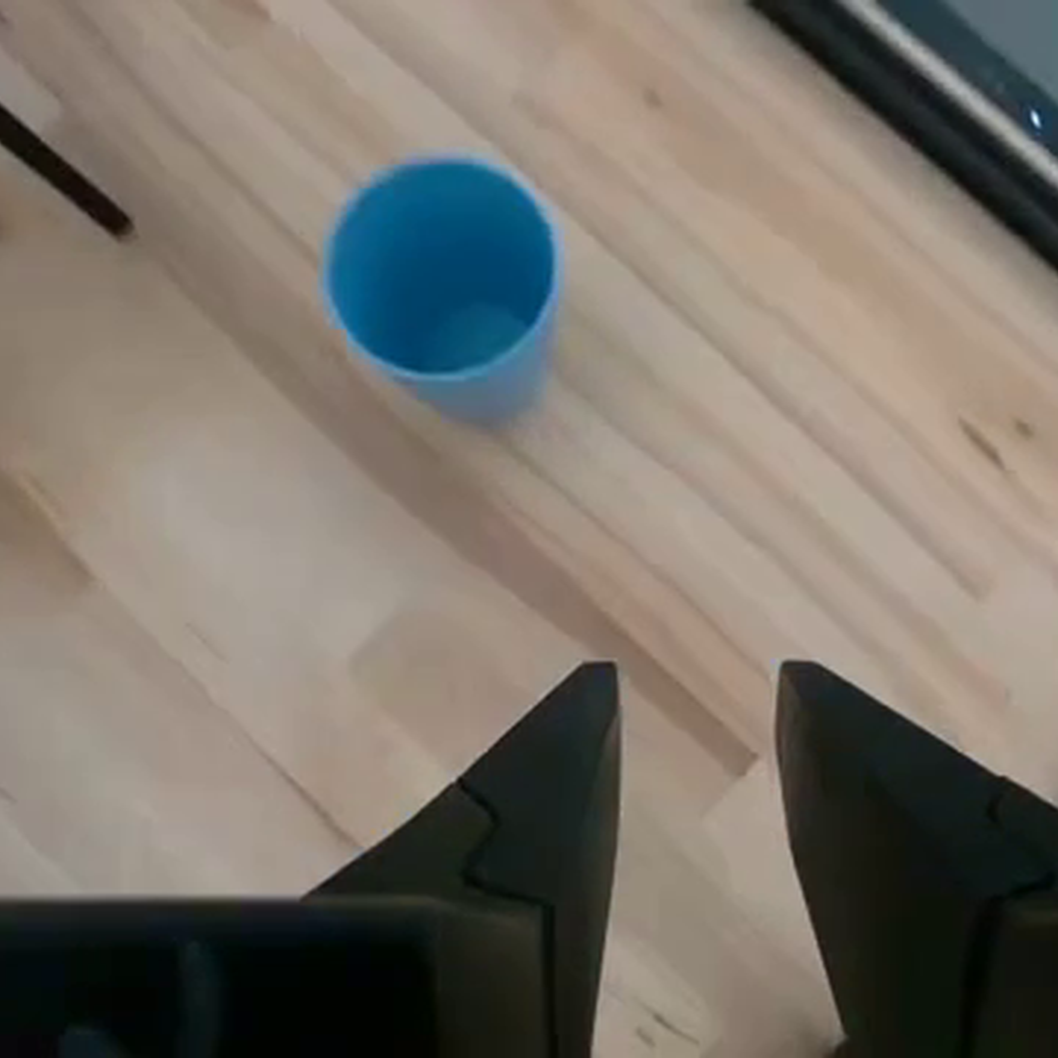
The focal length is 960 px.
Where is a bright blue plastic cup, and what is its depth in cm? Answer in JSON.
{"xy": [442, 265], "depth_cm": 38.3}
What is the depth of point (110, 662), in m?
0.397
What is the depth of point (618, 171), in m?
0.431
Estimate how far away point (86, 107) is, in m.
0.429
